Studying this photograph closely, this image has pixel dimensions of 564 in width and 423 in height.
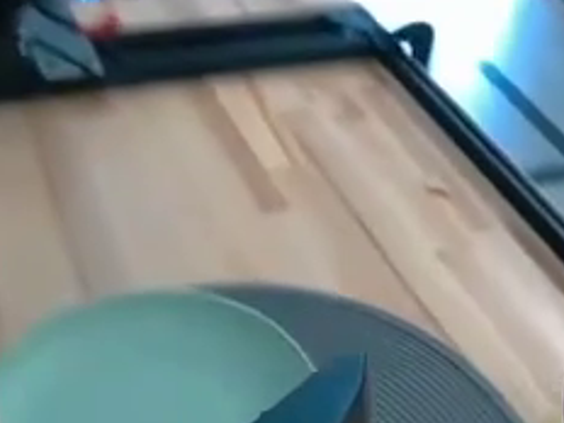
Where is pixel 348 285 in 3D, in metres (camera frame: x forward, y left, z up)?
(0.598, -0.051, -0.055)

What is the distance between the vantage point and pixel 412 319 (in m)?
0.57

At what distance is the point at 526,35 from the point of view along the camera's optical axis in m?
3.06

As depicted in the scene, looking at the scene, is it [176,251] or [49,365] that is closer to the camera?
[49,365]

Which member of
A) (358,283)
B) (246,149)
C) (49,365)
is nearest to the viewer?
(49,365)

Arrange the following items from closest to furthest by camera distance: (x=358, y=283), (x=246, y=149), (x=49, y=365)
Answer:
1. (x=49, y=365)
2. (x=358, y=283)
3. (x=246, y=149)

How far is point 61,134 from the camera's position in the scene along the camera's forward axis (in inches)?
27.94

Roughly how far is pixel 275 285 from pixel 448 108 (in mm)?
294

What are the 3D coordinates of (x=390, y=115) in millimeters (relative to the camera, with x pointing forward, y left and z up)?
(778, -106, 92)

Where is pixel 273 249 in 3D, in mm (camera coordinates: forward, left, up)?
(623, 4, -29)

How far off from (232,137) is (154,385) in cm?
28.1

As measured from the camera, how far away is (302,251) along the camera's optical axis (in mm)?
623

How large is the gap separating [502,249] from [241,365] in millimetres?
250

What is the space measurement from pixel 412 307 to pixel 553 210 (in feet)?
0.57

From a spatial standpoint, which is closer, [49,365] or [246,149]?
[49,365]

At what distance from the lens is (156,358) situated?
0.52m

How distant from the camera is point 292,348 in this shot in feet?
1.65

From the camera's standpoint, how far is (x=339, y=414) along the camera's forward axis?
0.276 feet

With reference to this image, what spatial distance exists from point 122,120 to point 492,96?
217.4 centimetres

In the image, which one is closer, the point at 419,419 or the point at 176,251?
the point at 419,419

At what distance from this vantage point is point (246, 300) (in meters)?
0.58

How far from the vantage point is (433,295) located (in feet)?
1.96

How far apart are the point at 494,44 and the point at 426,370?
264.8 centimetres
